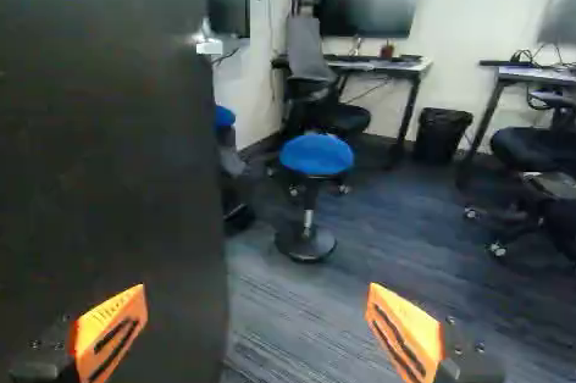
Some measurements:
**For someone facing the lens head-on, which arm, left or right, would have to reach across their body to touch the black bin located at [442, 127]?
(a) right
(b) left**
a

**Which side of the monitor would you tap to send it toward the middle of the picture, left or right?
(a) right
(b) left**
a

